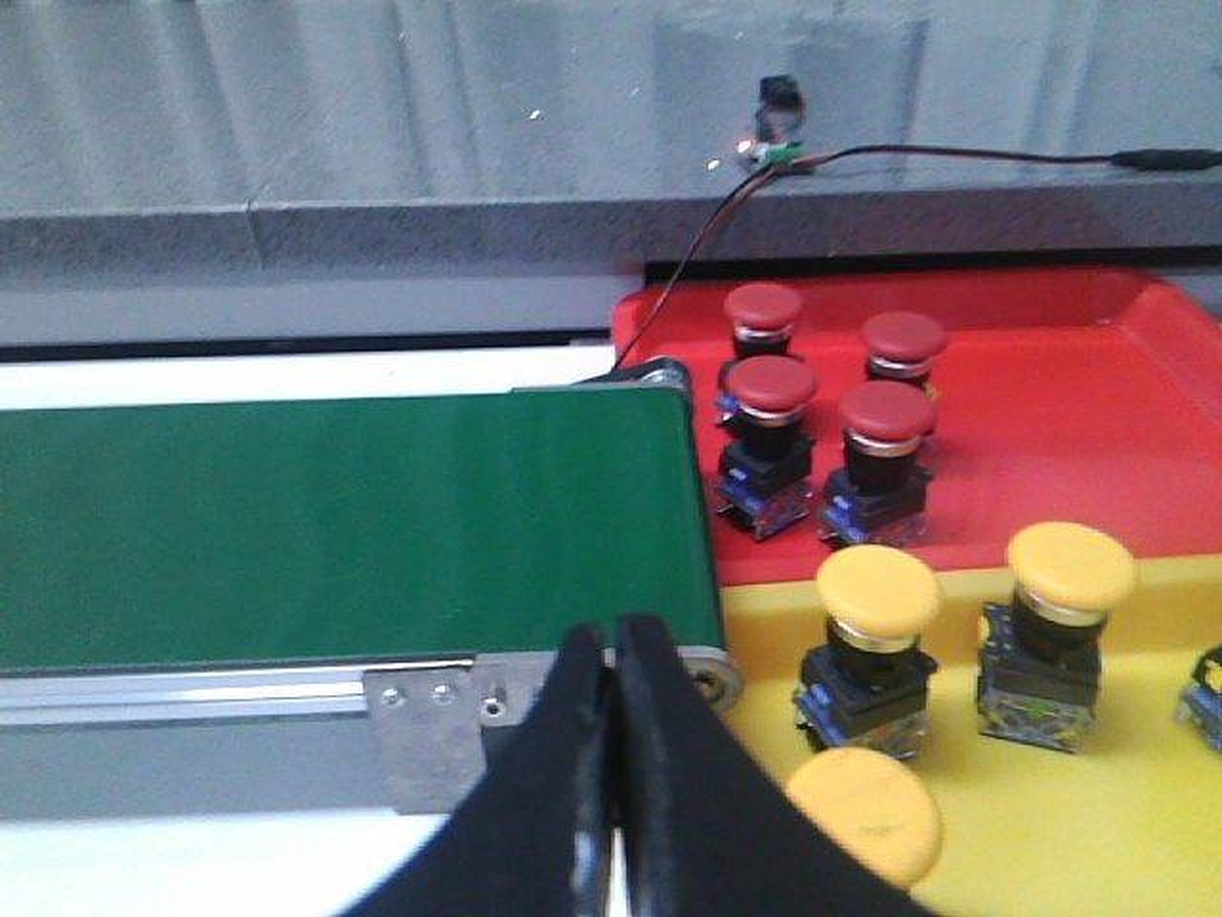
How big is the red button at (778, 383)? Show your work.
True span ≈ 3.7 cm
Edge pixels: (726, 383), (816, 383)
Span in the image = 816 - 726 = 90 px
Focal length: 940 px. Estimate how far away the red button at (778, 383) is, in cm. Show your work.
Depth = focal length × true span / span in the image = 940 × 3.7 / 90 = 38.6 cm
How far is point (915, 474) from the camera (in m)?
0.392
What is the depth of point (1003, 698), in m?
0.320
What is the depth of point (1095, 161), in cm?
53.2
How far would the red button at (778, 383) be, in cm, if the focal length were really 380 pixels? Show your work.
Depth = focal length × true span / span in the image = 380 × 3.7 / 90 = 15.6 cm
